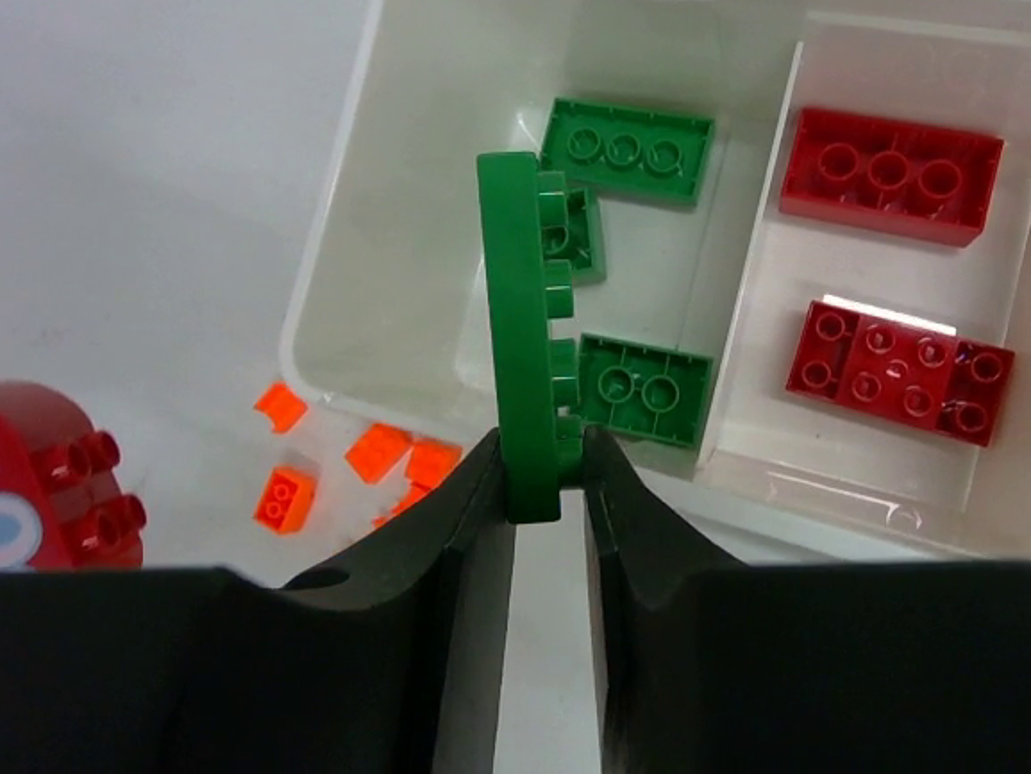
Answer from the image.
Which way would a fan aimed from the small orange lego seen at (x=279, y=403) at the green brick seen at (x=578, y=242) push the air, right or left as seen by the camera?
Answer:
Right
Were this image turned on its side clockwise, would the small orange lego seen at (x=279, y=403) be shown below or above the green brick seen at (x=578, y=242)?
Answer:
Above
